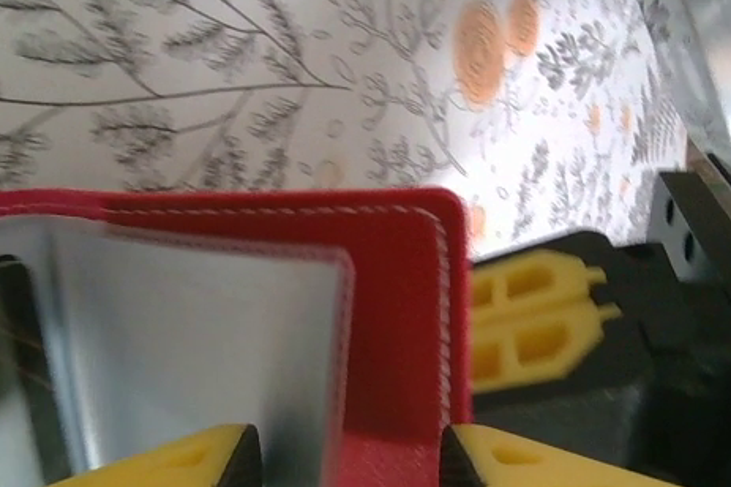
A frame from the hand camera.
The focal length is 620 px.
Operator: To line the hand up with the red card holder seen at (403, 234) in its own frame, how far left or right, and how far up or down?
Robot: right by 0.7 cm / up by 3.2 cm
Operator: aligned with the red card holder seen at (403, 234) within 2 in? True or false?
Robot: true
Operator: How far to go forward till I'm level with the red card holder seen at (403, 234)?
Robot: 1.0 cm
